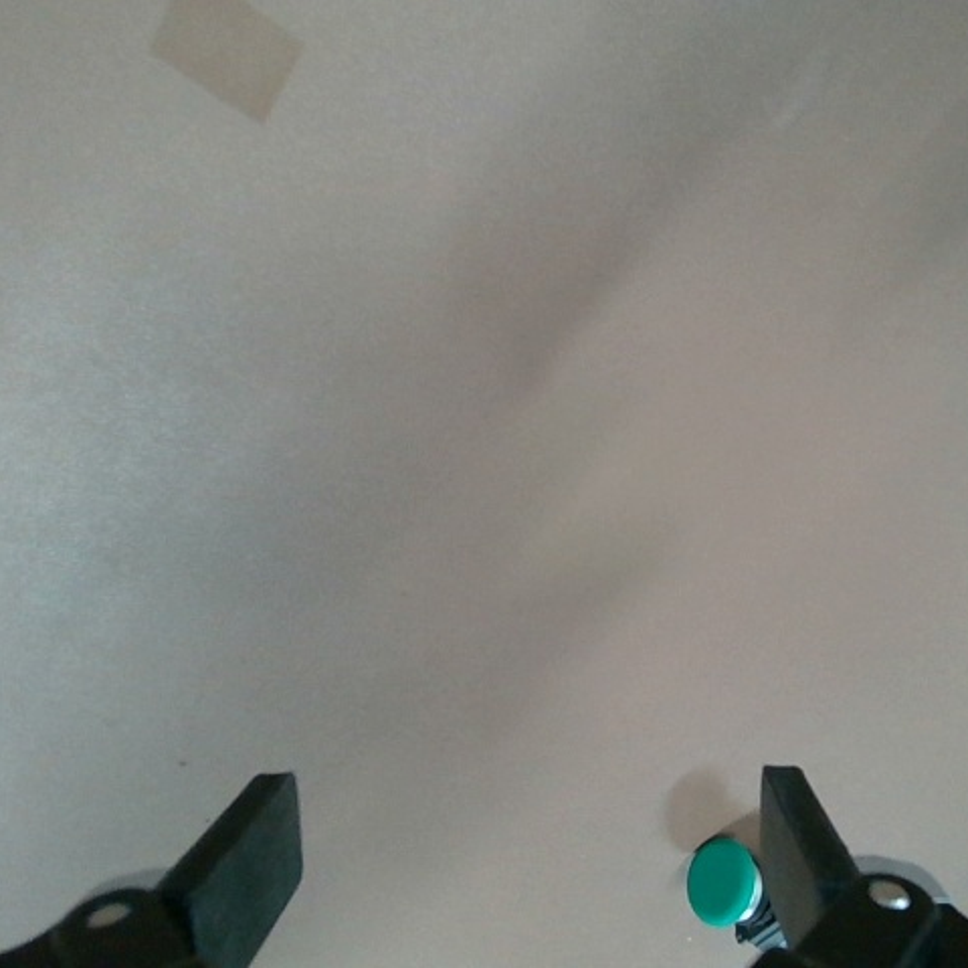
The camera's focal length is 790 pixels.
**Question:** Is the green button at (724, 882) leftward or rightward of the gripper?
**Answer:** Right

**Question:** how much further does the gripper need to advance to be level with the green button at (724, 882)
**Answer:** Approximately 7.1 in

